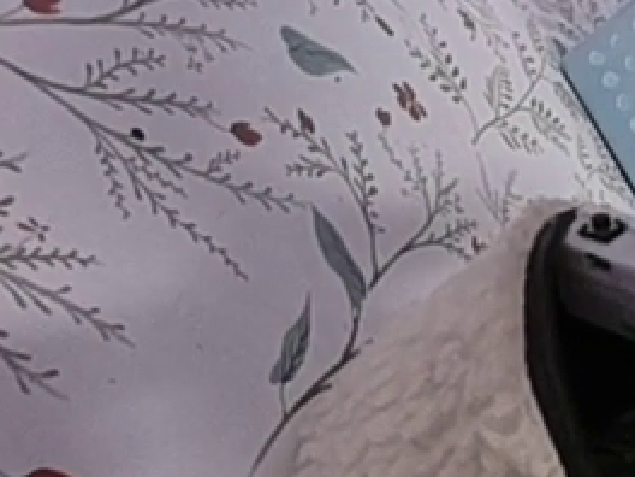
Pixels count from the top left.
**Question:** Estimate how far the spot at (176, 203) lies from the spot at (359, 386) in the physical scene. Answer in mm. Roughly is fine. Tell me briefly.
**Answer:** Roughly 59 millimeters.

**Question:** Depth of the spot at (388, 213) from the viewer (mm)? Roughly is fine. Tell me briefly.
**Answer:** Looks like 237 millimeters.

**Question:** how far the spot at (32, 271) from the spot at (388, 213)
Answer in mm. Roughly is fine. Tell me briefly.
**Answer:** ~119 millimeters

